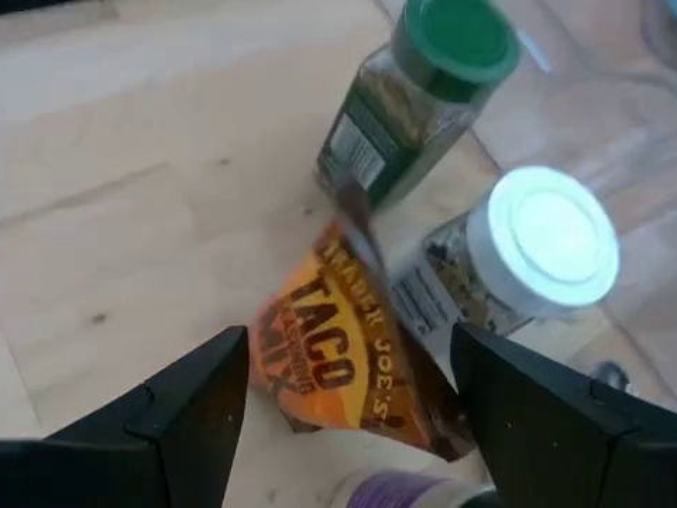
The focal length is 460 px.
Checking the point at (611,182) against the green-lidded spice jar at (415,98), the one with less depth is the green-lidded spice jar at (415,98).
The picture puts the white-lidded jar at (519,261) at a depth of 130 mm.
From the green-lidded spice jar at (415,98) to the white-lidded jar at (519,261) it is 71 mm.
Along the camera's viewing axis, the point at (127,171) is 216 mm out.
